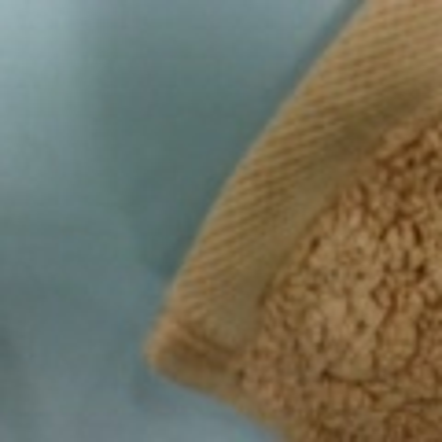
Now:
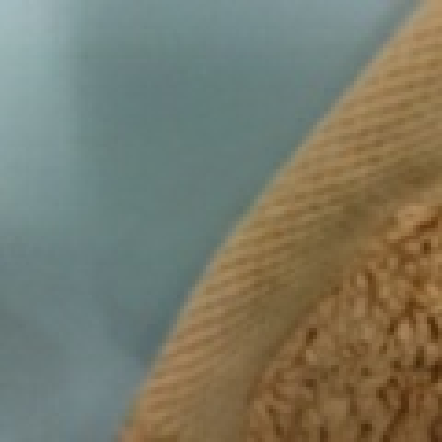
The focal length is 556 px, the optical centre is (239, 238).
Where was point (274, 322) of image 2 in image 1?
[283, 230]
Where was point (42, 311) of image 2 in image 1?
[80, 230]
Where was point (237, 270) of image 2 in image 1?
[252, 182]
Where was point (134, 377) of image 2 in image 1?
[160, 290]
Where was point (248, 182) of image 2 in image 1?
[258, 113]
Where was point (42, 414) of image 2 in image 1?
[79, 324]
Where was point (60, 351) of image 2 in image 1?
[96, 267]
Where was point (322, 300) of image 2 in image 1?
[323, 212]
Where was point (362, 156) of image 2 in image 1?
[357, 82]
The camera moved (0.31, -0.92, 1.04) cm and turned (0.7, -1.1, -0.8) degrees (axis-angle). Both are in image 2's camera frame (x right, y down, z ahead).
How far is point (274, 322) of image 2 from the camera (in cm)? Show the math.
In image 1: (283, 230)
Lens distortion: small
Corrected for the turn = (283, 230) rotated by (-0.7, 1.1, 0.8) degrees = (294, 237)
Parallax in y = 237 - 322 = -85 px
Pixels from centre = 237 - 238 = -1 px
Depth = (focal length * move down - pixels from centre * move ahead) / parallax = (556 * (-0.92) - (-1) * 1.04) / (-85) = (-511.52 - (-1.04)) / (-85) = -510.48 / (-85) = 6.0 cm
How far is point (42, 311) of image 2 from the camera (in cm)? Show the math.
In image 1: (80, 230)
Lens distortion: small
Corrected for the turn = (80, 230) rotated by (-0.7, 1.1, 0.8) degrees = (92, 235)
Parallax in y = 235 - 311 = -76 px
Pixels from centre = 235 - 238 = -3 px
Depth = (focal length * move down - pixels from centre * move ahead) / parallax = (556 * (-0.92) - (-3) * 1.04) / (-76) = (-511.52 - (-3.12)) / (-76) = -508.4 / (-76) = 6.7 cm
